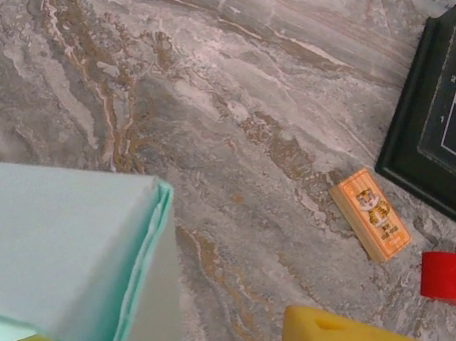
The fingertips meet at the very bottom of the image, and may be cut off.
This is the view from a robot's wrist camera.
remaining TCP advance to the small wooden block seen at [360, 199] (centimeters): 17
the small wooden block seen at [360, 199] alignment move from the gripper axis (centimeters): right by 11; down by 5
